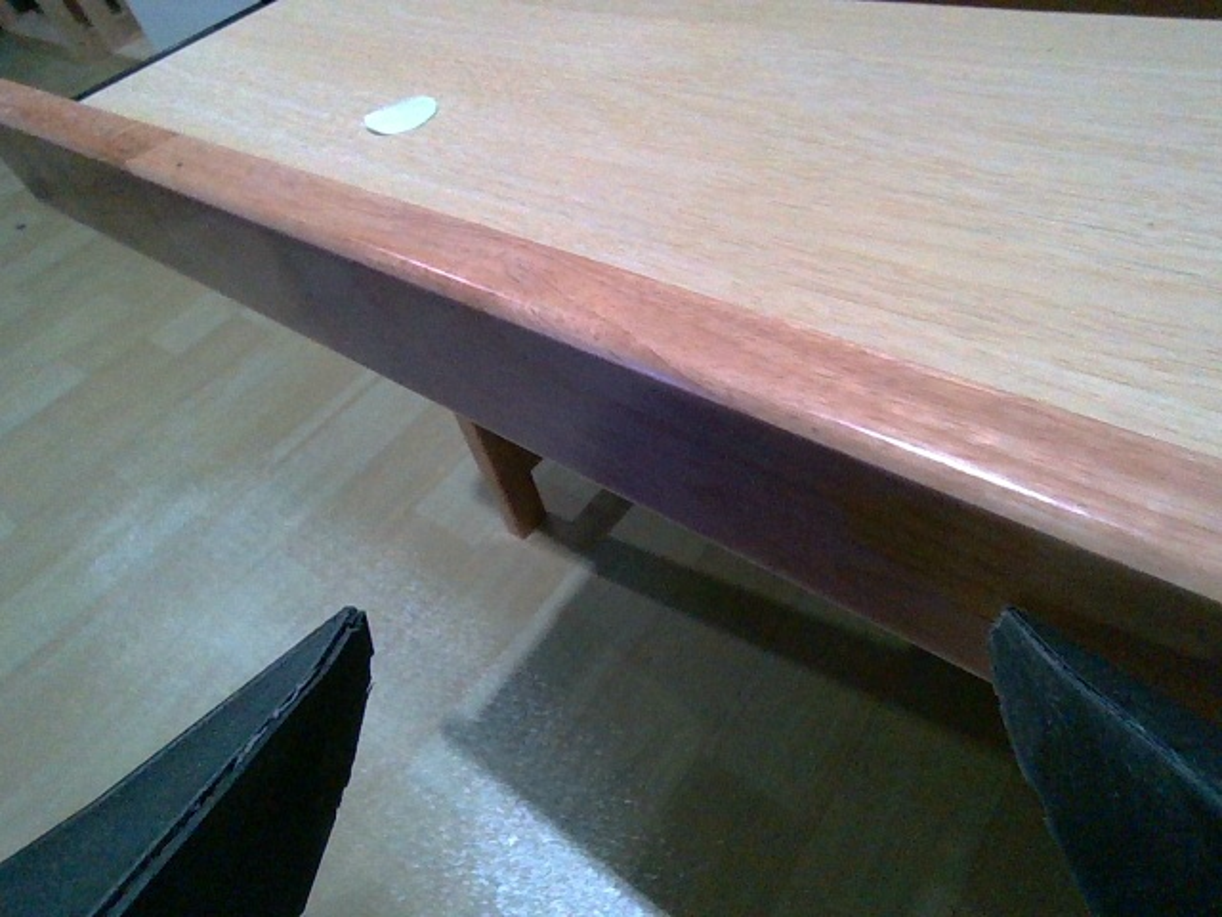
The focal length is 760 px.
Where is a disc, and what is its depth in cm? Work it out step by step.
Position in the image: (398, 115)
Edges: (366, 128), (435, 105)
Apparent size = sqrt((435 - 366)^2 + (128 - 105)^2) = 73 px
Actual size: about 2.4 cm
Depth = focal length * actual size / apparent size = 760 * 2.4 / 73 = 25.0 cm
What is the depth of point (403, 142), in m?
0.241
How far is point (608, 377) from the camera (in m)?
0.135
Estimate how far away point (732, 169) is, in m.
0.196
